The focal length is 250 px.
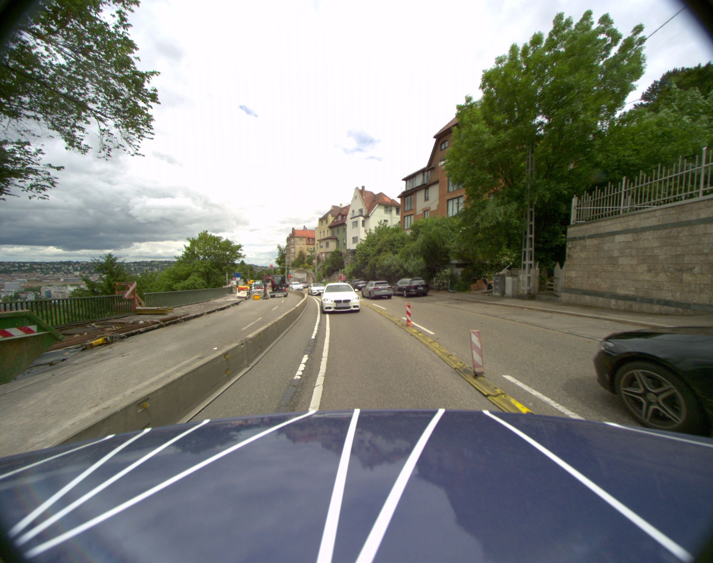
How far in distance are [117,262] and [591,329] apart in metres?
43.5

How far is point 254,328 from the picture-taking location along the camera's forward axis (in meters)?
9.32

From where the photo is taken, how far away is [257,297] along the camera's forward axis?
2470cm

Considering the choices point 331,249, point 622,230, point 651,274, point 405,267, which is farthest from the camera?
point 331,249

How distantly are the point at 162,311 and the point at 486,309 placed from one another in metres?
16.2

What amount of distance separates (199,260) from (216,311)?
71.7 ft

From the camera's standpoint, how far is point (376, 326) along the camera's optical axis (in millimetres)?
8903

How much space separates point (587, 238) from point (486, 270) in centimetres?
1101

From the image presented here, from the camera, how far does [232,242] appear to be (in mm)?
35885

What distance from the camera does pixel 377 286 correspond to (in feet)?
60.7

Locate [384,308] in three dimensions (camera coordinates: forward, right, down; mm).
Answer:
(14035, 1471, 1368)

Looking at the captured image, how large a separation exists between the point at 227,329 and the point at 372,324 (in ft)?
18.2

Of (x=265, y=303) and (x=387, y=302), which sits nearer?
(x=387, y=302)

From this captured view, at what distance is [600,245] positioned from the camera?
30.7 feet

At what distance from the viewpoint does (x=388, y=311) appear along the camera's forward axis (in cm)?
1276

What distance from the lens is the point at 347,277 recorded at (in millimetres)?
43783

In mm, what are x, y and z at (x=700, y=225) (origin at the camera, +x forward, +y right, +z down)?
(6403, 8764, -1495)

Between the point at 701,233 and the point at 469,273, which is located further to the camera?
the point at 469,273

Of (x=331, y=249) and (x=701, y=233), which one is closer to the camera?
(x=701, y=233)

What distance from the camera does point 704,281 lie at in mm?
6341

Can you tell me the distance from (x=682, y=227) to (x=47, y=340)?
1502cm

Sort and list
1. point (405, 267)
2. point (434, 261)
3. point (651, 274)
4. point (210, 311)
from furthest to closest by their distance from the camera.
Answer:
1. point (405, 267)
2. point (434, 261)
3. point (210, 311)
4. point (651, 274)

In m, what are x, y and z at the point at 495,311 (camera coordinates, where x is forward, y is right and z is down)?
(11.05, 6.06, 1.18)
